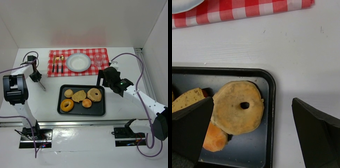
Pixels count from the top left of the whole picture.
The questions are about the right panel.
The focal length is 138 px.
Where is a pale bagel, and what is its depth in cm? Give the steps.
Location: (235, 108)
Edges: (235, 135), (240, 80)
Span in the image = √((240 - 235)² + (135 - 80)²) = 55 px
Real span ≈ 10.8 cm
Distance from the camera = focal length × real span / span in the image = 138 × 10.8 / 55 = 27.1 cm
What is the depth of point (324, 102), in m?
0.28
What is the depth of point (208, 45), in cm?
31.7
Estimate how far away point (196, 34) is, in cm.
32.1
